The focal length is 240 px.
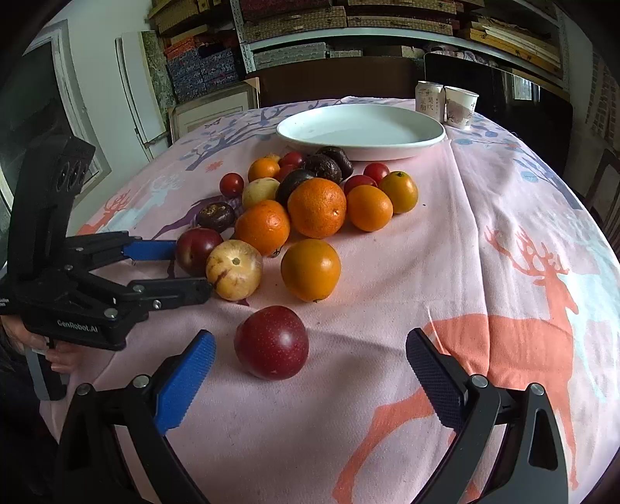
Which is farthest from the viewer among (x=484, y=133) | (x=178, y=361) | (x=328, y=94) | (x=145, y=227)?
(x=328, y=94)

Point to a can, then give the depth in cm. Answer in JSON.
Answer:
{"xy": [428, 100], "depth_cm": 35.0}

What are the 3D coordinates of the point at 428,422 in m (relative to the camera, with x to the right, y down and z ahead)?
(0.059, 0.080, 0.091)

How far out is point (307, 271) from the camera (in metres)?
0.138

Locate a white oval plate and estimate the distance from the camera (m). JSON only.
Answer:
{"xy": [360, 133], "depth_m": 0.338}

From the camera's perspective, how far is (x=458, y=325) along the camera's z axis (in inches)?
4.82

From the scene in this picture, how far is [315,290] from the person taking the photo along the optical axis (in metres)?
0.141

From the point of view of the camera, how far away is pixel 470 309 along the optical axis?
12.8cm

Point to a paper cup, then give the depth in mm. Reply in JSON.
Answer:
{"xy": [460, 106], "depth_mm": 321}

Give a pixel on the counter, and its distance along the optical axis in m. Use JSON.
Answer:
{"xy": [484, 240], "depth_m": 0.165}

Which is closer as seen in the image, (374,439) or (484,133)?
(374,439)

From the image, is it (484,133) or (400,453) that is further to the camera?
(484,133)

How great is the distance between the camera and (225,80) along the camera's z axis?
1075 mm

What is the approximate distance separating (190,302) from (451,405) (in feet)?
0.487

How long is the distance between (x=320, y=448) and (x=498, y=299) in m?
0.147

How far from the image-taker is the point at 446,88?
12.56 inches

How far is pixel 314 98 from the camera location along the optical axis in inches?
40.63

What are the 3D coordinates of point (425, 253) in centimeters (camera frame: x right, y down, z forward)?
(8.6, -0.8, 16.6)

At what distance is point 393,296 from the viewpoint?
0.477ft

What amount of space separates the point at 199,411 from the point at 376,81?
132.7cm
